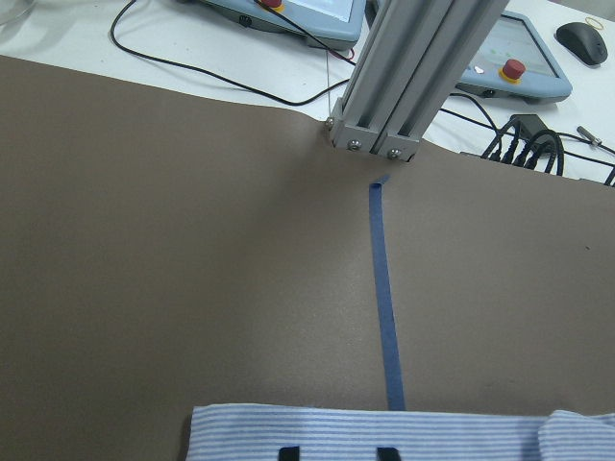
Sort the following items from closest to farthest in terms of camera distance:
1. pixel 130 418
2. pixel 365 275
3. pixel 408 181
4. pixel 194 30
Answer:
pixel 130 418 → pixel 365 275 → pixel 408 181 → pixel 194 30

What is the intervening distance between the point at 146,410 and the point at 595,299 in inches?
11.80

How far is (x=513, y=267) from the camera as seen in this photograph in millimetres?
311

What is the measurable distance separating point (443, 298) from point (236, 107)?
0.646ft

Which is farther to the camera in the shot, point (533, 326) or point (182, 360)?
point (533, 326)

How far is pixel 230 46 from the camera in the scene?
1.793 feet

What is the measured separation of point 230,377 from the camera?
0.709ft

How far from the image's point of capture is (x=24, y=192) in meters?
0.242

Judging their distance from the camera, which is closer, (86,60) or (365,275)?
(365,275)

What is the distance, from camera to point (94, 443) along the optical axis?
186 millimetres

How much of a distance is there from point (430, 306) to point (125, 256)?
179mm

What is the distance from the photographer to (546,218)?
0.351 metres

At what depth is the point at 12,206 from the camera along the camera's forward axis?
0.773ft

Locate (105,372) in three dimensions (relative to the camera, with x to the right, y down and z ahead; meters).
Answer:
(-0.092, 0.063, 0.203)

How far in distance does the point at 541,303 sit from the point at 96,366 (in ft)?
0.886

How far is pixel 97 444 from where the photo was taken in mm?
186

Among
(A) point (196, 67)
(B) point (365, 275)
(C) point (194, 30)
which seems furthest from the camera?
(C) point (194, 30)

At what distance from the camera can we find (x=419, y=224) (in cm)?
31.0

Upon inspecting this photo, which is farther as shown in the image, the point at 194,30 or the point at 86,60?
the point at 194,30

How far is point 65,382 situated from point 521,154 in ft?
1.570

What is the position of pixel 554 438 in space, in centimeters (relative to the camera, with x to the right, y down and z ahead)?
(12.4, 10.3, 22.3)

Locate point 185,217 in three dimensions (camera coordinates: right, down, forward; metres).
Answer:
(-0.071, -0.009, 0.262)

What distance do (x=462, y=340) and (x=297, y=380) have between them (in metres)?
0.106
